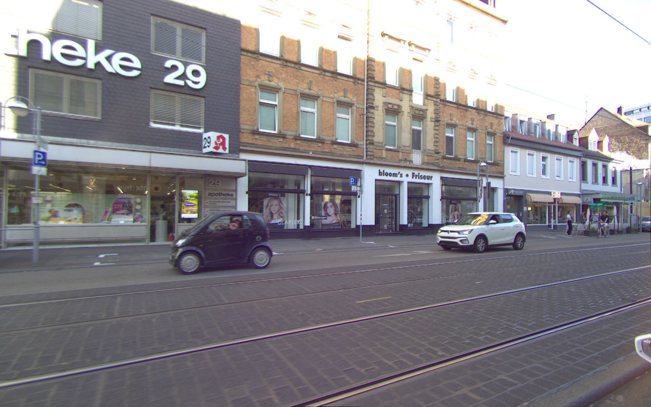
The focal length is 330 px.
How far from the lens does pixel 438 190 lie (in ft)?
76.1

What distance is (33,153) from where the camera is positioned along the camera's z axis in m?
9.38

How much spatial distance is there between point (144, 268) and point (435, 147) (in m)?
19.1

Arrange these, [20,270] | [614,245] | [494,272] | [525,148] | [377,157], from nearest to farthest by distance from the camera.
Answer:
1. [494,272]
2. [20,270]
3. [614,245]
4. [377,157]
5. [525,148]

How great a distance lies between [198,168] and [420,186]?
1517 cm

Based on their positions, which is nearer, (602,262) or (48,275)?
(48,275)

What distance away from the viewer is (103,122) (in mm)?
13325

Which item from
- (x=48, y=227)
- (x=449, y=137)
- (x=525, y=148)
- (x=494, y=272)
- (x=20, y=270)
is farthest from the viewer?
(x=525, y=148)

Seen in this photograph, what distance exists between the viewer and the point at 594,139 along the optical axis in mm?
37735

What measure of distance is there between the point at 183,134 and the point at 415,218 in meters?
14.9

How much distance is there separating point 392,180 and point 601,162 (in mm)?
29075

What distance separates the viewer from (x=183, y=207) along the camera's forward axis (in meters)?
15.1

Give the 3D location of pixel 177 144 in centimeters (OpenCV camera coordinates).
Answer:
(-663, -260, 1468)

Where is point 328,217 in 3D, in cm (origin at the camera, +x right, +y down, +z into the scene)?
(0, 62, 1928)

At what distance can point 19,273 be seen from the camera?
8097mm

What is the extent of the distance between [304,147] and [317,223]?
17.8ft

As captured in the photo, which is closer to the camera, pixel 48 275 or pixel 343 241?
pixel 48 275

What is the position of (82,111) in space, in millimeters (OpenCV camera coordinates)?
(-9651, -3548, 13110)

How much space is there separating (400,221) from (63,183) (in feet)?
62.6

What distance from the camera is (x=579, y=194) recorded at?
32.8 metres

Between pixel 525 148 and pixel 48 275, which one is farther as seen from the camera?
pixel 525 148

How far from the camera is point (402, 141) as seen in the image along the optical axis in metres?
21.2

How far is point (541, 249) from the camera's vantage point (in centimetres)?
1214
